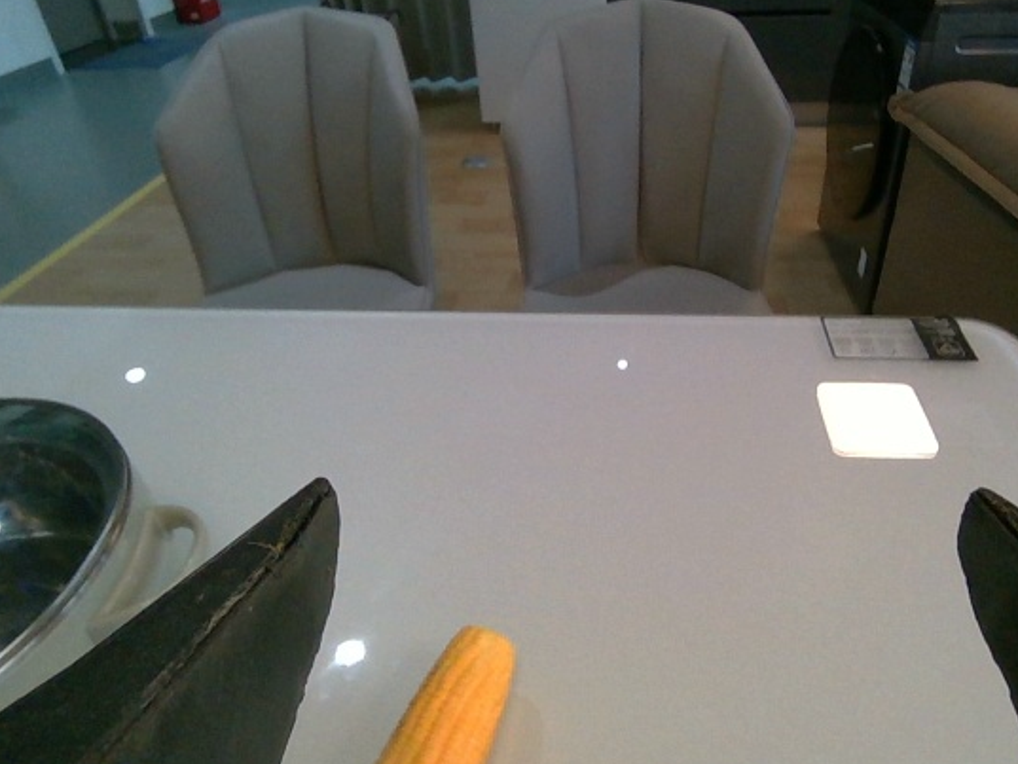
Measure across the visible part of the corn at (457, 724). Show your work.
Actual size ~ 4.5 cm
Opposite edges: (412, 699), (492, 743)
Apparent size = sqrt((492 - 412)**2 + (743 - 699)**2) = 91 px
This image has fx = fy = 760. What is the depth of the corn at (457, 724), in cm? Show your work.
Depth = focal length * actual size / apparent size = 760 * 4.5 / 91 = 37.6 cm
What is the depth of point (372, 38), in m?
1.193
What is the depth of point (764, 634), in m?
0.475
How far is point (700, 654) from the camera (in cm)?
46.0
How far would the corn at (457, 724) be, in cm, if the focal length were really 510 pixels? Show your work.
Depth = focal length * actual size / apparent size = 510 * 4.5 / 91 = 25.2 cm
